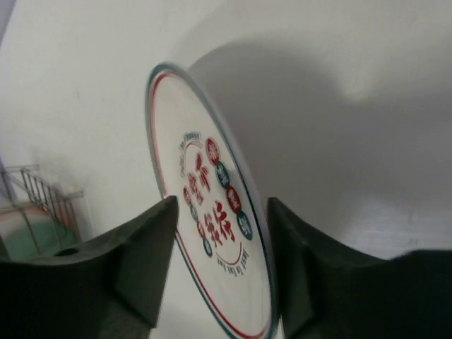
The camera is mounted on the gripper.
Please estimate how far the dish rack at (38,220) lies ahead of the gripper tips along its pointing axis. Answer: 5.4 inches
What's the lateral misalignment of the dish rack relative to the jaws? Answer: 12.2 inches to the left
